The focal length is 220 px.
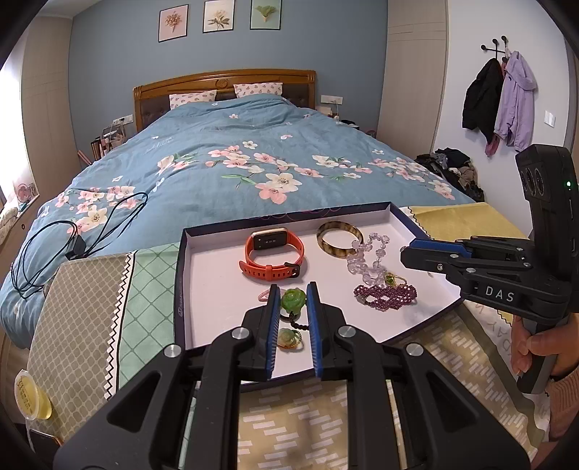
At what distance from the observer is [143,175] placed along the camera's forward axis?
2.217 ft

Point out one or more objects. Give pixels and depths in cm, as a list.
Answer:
- cluttered tray (217, 289): 21.7 cm

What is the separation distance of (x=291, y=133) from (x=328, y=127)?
313mm

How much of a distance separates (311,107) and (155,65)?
1681 millimetres

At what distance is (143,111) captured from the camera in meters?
1.54

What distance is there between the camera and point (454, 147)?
1.41 meters

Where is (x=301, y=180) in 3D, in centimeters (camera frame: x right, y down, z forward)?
(2.7, -14.2, 58.9)

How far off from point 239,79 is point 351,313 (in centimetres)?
216.8

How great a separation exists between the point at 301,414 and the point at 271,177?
0.52m

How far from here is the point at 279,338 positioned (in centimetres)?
17.0

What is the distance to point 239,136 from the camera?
2.925 ft

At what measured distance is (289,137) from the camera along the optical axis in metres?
1.04

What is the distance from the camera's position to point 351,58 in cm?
178.9

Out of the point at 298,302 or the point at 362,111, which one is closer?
the point at 298,302

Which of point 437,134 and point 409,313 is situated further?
point 437,134

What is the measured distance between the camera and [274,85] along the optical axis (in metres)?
1.68

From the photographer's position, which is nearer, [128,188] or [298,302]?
[298,302]

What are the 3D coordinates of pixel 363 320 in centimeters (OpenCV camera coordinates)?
(6.9, 8.5, 19.6)
